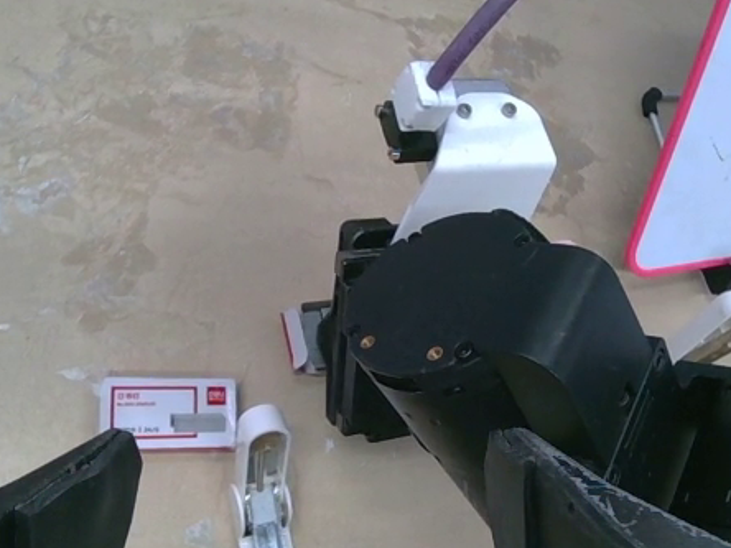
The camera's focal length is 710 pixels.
### Does pixel [265, 300] or pixel [448, 466] sit farther from the camera?
pixel [265, 300]

### camera to pixel [473, 272] distance pls
7.1 in

### how much further is pixel [641, 45] than pixel [15, 300] from the cam
8.6 in

### What depth would a depth sensor at the camera report for pixel [280, 282]?
16.4 in

### Is pixel [173, 298] out past 10 in from the camera?
yes

### how far is it pixel [15, 300] to pixel [448, 466]
10.4 in

### What's the 3D distance pixel [473, 272] to pixel [173, 298]?
9.9 in

